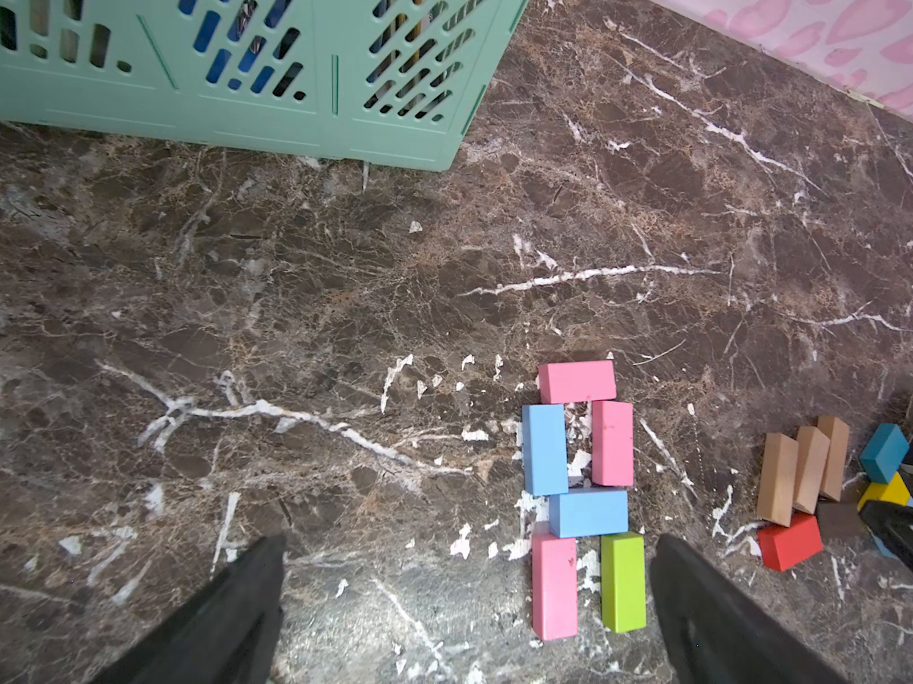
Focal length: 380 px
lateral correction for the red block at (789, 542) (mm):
288 to the right
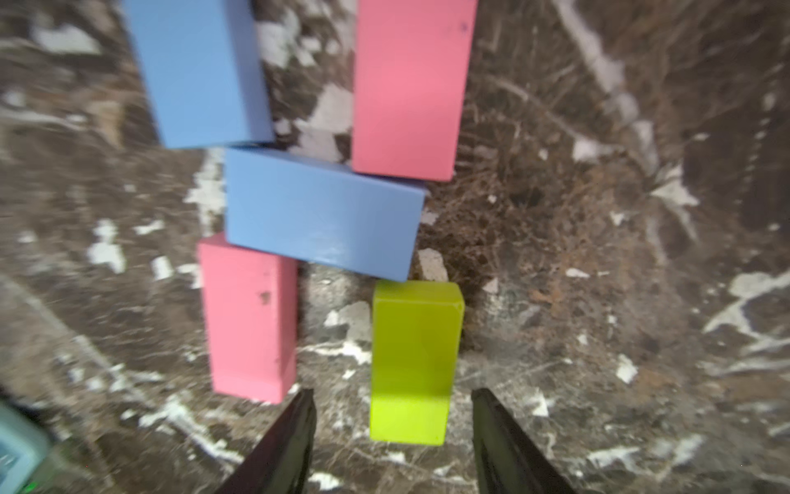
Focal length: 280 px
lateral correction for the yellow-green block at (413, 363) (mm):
7 to the right
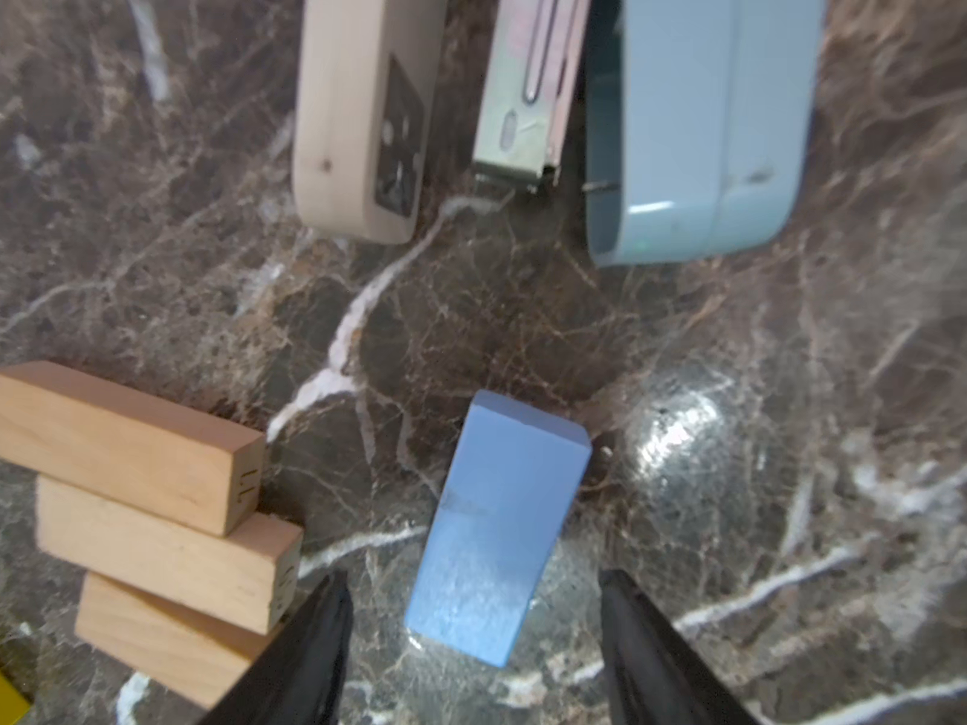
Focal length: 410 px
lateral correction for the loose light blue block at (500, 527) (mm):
6 to the right
